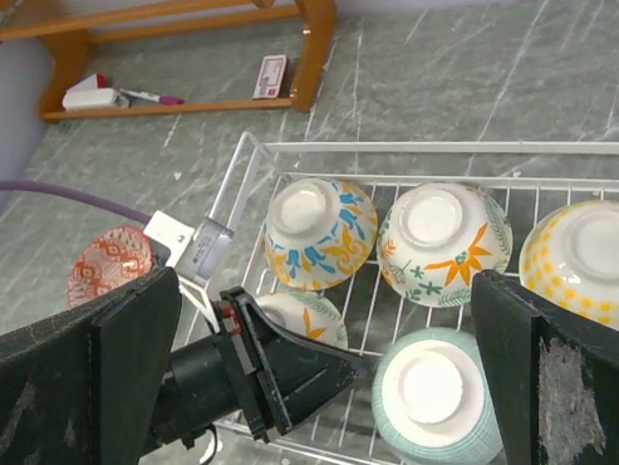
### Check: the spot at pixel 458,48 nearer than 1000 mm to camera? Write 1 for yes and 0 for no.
1

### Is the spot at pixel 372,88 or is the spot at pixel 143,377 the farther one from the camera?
the spot at pixel 372,88

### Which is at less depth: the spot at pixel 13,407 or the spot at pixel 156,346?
the spot at pixel 13,407

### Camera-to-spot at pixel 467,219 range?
393 mm

